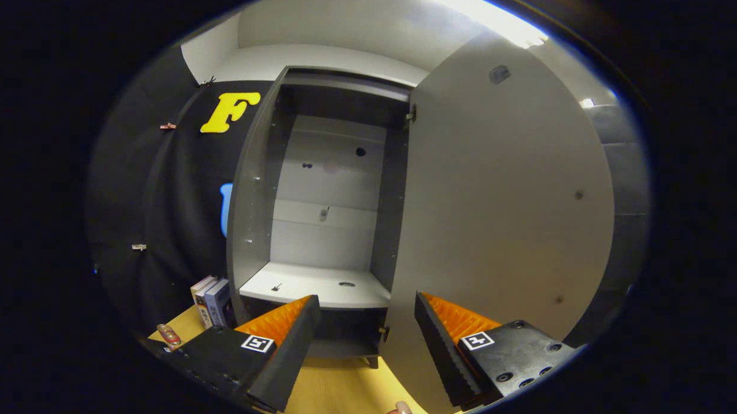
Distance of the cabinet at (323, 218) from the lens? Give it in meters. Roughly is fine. 0.61 m.
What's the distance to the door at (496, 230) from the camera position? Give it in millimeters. 179 mm.
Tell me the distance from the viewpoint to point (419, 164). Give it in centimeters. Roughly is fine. 36 cm.
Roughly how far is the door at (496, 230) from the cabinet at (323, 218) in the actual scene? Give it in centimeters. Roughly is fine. 52 cm.
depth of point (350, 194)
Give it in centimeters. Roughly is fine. 64 cm.
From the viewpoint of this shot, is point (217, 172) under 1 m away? Yes.
